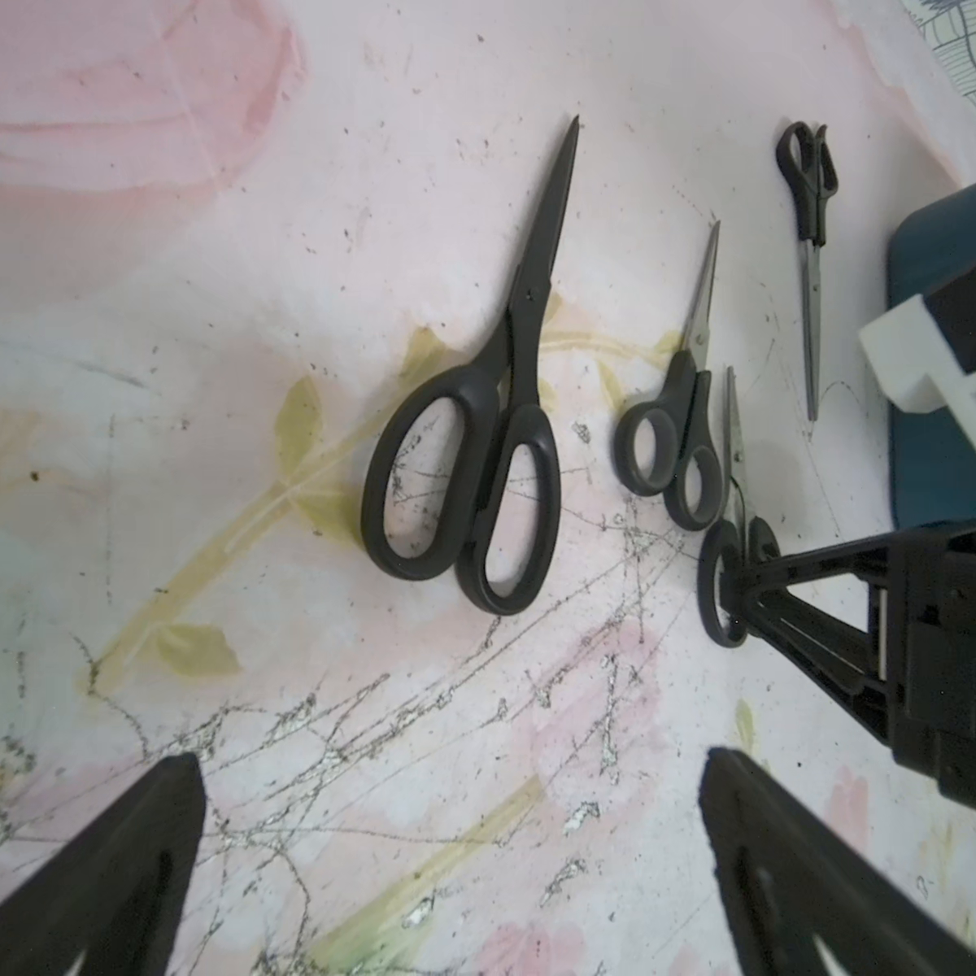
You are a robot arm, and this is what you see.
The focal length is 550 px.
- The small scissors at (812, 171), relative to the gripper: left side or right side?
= right
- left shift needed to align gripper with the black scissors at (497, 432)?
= No.
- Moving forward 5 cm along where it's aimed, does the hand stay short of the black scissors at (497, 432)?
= Yes.
